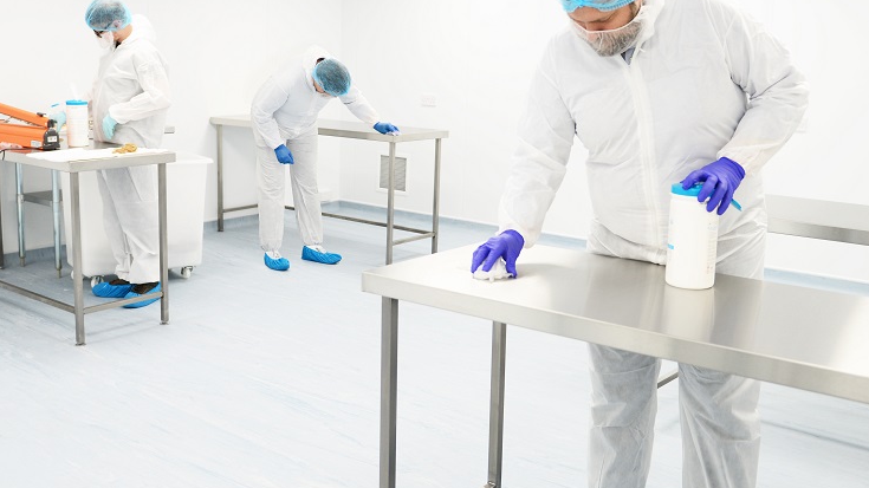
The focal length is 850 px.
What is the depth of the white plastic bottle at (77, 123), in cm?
382.4
